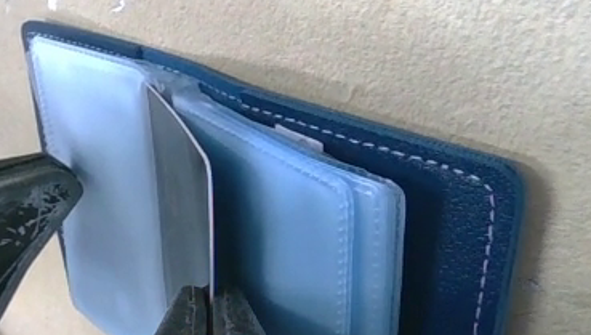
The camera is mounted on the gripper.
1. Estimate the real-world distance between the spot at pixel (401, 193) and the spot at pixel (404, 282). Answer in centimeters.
Approx. 1.8 cm
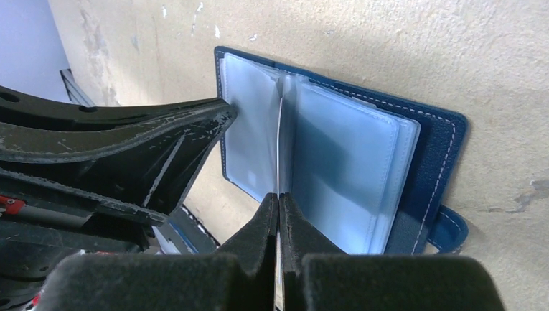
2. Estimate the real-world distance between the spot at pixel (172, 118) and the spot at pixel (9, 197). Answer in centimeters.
Approx. 8.0 cm
